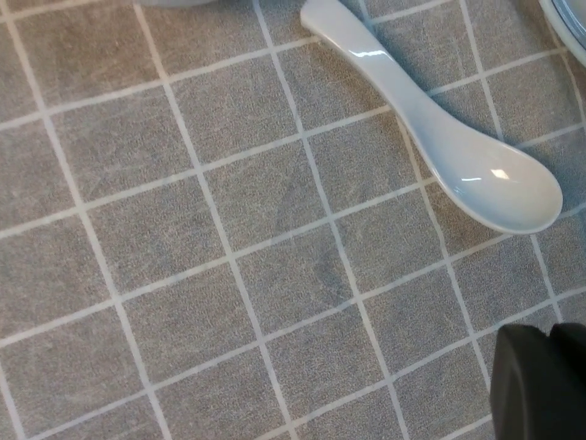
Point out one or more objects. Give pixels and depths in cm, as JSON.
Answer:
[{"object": "spoon", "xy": [442, 146], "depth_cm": 25.4}]

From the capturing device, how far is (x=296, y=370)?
0.804 ft

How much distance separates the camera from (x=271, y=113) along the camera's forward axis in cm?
24.8

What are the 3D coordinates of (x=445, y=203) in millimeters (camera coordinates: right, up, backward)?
(74, 8, -264)

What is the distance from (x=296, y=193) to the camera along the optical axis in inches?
9.77

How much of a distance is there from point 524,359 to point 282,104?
176 millimetres

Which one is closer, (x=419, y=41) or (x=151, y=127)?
(x=151, y=127)

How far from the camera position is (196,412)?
235 millimetres

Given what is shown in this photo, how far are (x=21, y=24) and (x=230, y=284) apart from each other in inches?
5.23

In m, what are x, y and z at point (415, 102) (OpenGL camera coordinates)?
(0.056, 0.054, -0.250)

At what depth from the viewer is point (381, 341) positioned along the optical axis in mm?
253

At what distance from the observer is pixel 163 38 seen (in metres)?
0.24

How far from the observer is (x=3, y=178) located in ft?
0.74

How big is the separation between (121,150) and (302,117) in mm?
79

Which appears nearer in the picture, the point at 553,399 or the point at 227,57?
the point at 553,399

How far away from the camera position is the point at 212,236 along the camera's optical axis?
9.46 inches

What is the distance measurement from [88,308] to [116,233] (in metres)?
0.03

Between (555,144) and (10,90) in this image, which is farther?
(555,144)
